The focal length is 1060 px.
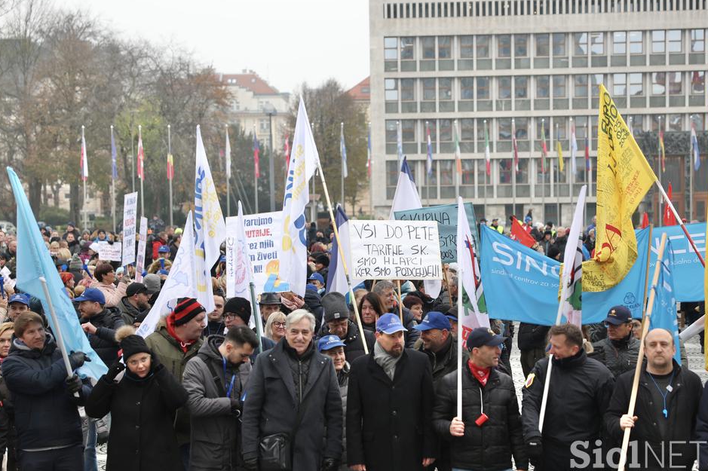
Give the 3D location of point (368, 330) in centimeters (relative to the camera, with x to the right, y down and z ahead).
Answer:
(12, 82, 916)

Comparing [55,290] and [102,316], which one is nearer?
[55,290]

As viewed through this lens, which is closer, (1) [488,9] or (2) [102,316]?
(2) [102,316]

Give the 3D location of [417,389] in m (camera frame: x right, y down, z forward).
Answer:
(0.40, 0.97, 6.66)

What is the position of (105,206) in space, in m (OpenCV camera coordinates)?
(-16.68, -1.93, 71.42)

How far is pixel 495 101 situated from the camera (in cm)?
7488

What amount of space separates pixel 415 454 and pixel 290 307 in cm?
405

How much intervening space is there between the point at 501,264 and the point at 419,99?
221 feet

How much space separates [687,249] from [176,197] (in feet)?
171

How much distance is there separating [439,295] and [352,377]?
6.24 metres

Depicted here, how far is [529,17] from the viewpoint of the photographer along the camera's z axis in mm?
74883

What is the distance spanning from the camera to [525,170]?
74199mm

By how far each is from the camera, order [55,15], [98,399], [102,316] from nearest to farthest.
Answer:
1. [98,399]
2. [102,316]
3. [55,15]

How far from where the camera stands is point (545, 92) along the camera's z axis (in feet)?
246

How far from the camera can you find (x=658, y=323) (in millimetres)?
7303

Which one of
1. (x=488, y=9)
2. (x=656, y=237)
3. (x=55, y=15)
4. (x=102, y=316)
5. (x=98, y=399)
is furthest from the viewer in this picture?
(x=488, y=9)

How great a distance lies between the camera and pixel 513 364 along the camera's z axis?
52.6ft

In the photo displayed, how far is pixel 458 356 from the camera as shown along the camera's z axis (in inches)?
261

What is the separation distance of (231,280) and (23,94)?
5196 cm

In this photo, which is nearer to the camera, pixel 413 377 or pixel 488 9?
pixel 413 377

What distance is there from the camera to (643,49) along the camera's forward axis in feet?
246

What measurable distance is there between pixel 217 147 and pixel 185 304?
55.7 metres

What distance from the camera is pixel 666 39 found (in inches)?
2953
